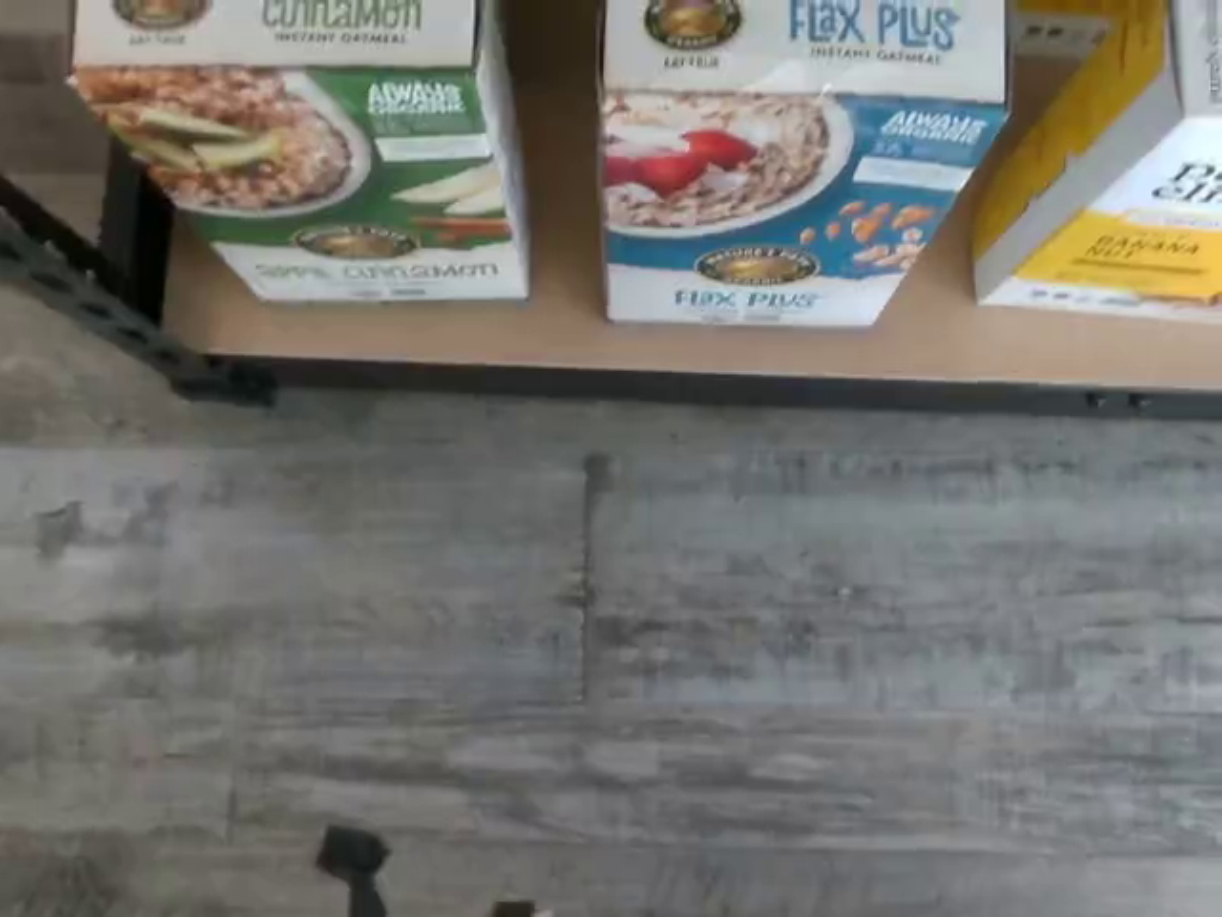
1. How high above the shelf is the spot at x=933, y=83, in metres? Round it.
~0.20 m
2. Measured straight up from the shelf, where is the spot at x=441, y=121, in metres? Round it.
~0.17 m
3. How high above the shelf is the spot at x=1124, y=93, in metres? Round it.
~0.16 m
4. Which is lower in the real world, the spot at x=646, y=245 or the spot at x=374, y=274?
The spot at x=374, y=274
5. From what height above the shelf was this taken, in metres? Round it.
~0.53 m
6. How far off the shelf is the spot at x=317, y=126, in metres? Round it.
~0.17 m
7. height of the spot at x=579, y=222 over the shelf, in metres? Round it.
~0.00 m
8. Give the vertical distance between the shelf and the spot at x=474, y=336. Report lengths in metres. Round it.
~0.00 m
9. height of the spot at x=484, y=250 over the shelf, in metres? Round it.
~0.07 m
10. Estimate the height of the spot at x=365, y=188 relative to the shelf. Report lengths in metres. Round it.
~0.13 m
